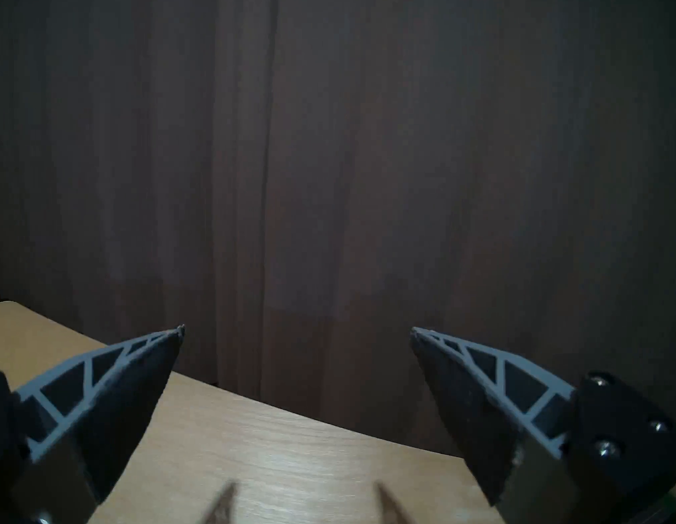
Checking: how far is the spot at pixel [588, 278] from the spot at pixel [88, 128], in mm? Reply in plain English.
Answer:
Going straight from the spot at pixel [588, 278] to the spot at pixel [88, 128] covers 1323 mm.
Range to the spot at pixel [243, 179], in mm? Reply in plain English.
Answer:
In camera coordinates, the spot at pixel [243, 179] has a depth of 747 mm.
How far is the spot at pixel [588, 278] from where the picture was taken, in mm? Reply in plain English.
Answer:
The spot at pixel [588, 278] has a depth from the camera of 652 mm.
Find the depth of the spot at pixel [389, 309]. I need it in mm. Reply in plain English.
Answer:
The distance from the camera to the spot at pixel [389, 309] is 796 mm.
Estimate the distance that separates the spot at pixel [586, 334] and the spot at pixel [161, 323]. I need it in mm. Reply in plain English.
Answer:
distance from the spot at pixel [586, 334] to the spot at pixel [161, 323] is roughly 1198 mm
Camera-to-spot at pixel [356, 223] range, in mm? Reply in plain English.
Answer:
The estimated depth of the spot at pixel [356, 223] from the camera is 729 mm.
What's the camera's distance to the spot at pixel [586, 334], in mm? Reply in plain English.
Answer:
From the lens, the spot at pixel [586, 334] is about 701 mm away.
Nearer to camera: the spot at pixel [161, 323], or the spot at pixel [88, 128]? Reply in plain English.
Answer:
Checking the spot at pixel [161, 323] against the spot at pixel [88, 128], the one with less depth is the spot at pixel [88, 128].
